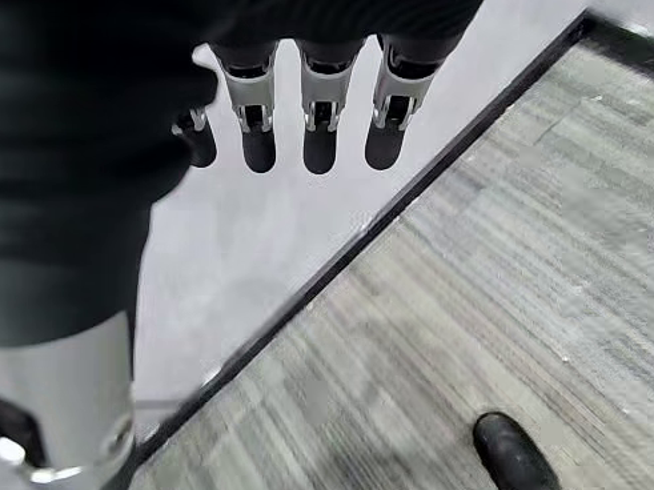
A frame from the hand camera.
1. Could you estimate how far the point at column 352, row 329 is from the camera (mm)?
It's about 687 millimeters away.
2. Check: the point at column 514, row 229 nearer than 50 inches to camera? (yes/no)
Yes.
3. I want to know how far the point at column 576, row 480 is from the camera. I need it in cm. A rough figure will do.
Close to 55 centimeters.
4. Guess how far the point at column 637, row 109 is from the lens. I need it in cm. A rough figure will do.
Approximately 68 centimeters.
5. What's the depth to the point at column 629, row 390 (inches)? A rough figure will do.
It's roughly 22 inches from the lens.
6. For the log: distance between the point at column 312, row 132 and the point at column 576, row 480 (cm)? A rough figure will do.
About 60 centimeters, straight-line.
